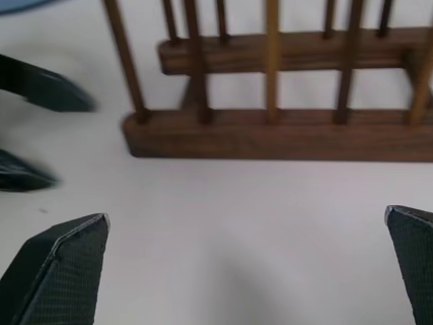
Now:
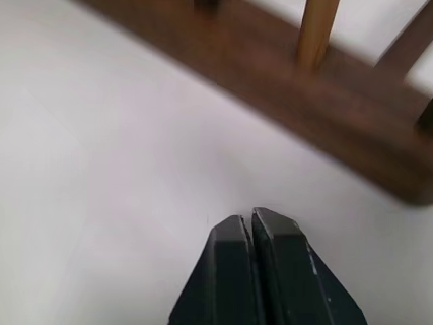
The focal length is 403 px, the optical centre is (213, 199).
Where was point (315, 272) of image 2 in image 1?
on the gripper
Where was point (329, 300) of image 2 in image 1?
on the gripper
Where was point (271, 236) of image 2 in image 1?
on the gripper
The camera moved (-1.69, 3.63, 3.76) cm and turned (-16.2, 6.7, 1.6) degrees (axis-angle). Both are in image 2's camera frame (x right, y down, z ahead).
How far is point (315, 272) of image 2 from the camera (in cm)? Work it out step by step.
In image 1: it moves with the camera, so can't triangulate
Depth by eye ≈ 6.9 cm
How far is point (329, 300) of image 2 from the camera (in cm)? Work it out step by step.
In image 1: it moves with the camera, so can't triangulate
Depth by eye ≈ 6.5 cm
